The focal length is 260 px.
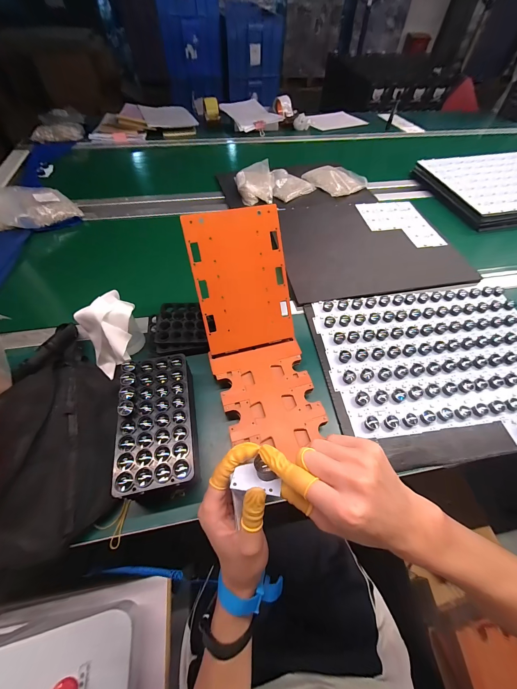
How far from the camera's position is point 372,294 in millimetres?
604

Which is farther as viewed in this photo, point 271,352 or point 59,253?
point 59,253

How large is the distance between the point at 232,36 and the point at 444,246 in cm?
215.7

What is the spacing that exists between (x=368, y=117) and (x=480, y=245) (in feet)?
2.77

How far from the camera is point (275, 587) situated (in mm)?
279

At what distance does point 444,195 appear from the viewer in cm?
86.1

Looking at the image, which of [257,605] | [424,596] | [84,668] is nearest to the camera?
[257,605]

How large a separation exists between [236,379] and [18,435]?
334mm

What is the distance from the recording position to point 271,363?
1.568 ft

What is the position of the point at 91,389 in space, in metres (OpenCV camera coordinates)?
(-0.291, 0.078, 0.454)

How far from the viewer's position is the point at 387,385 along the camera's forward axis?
1.604 ft

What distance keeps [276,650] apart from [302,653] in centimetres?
3.8

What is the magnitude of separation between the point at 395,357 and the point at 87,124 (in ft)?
4.98

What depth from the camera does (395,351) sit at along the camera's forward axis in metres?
0.51

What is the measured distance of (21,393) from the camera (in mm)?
431

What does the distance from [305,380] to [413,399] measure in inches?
7.96

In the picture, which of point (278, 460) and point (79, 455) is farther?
point (79, 455)

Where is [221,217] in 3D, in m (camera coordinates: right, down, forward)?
(-0.060, -0.208, 0.426)

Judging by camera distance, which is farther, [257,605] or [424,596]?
[424,596]

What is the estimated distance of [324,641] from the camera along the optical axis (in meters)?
0.39

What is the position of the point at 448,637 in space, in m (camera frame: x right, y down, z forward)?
(0.475, 0.734, 0.653)

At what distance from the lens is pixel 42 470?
383mm

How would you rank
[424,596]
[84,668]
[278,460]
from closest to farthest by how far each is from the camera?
1. [278,460]
2. [84,668]
3. [424,596]
